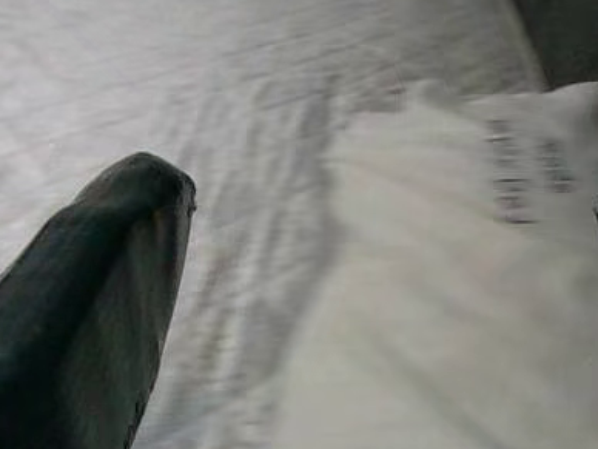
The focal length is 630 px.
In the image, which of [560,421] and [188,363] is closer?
[560,421]

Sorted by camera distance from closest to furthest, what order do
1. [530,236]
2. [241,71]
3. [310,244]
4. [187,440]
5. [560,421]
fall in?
[560,421] → [530,236] → [187,440] → [310,244] → [241,71]

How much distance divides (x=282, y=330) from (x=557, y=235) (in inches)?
11.34

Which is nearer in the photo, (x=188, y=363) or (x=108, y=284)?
(x=108, y=284)

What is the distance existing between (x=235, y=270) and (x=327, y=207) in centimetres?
14.6

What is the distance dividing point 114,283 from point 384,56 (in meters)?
1.059

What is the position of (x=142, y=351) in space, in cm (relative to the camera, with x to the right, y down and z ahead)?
(-2.0, 1.6, 8.5)

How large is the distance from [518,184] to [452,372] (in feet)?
0.609

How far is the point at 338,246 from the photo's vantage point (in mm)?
536

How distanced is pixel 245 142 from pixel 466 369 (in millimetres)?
557

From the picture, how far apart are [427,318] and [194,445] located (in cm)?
23.7

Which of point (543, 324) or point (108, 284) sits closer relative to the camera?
point (108, 284)

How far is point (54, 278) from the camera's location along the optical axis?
0.066 meters

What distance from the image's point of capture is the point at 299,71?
104.1 cm

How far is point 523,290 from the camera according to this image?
0.422 metres

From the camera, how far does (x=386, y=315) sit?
449mm

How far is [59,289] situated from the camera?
0.065 metres

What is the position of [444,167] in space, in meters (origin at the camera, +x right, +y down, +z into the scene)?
(0.129, -0.051, 0.548)

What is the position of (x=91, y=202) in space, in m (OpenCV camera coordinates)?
(-0.025, -0.003, 0.079)

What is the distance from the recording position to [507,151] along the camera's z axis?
548mm

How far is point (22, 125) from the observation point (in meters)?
0.928

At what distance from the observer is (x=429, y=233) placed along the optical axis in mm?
490

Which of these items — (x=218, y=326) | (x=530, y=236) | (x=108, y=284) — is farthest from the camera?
(x=218, y=326)
